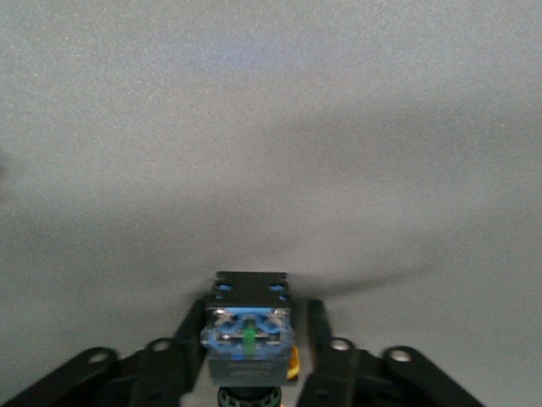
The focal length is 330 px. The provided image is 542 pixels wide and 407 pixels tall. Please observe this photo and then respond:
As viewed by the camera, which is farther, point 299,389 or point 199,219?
point 299,389

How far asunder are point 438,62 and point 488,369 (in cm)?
16.2

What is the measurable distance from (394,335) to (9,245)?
188mm

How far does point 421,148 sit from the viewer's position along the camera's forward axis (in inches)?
5.56

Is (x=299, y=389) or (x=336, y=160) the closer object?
(x=336, y=160)

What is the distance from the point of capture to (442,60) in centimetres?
13.1

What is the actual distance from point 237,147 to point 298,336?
99mm

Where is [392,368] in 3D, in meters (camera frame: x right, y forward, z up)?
(0.038, 0.102, -0.051)

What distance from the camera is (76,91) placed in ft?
0.429

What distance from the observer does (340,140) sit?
0.139m

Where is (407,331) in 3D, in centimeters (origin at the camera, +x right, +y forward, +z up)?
(7.0, 16.8, -6.5)

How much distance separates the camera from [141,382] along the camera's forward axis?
0.297 ft

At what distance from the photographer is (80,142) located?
136 mm

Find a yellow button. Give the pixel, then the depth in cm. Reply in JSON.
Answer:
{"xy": [294, 364], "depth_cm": 14.5}

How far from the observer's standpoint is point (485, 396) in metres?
0.182

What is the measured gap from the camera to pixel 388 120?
0.137 meters

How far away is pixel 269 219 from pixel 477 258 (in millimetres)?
102
